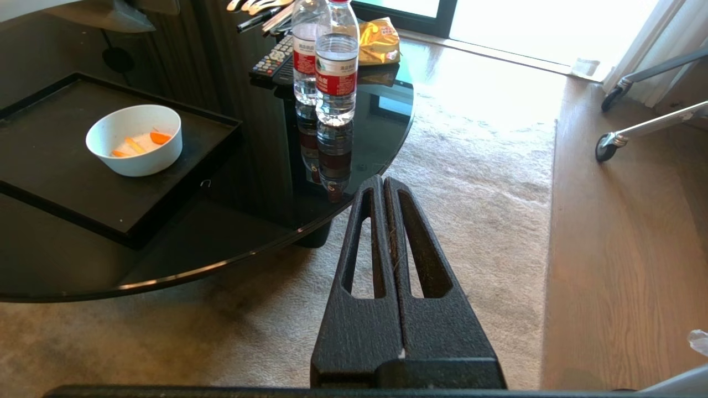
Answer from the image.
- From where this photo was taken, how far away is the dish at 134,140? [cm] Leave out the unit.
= 53.6
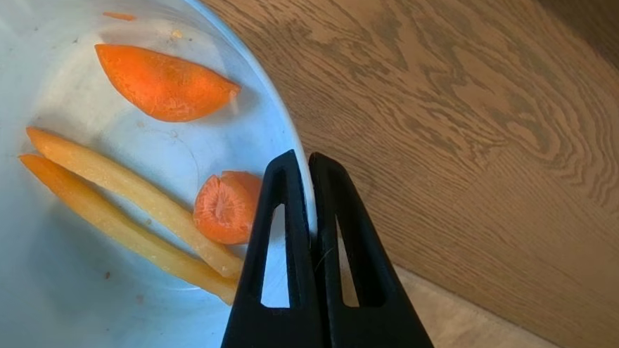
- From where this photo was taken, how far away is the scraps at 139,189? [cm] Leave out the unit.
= 14.6
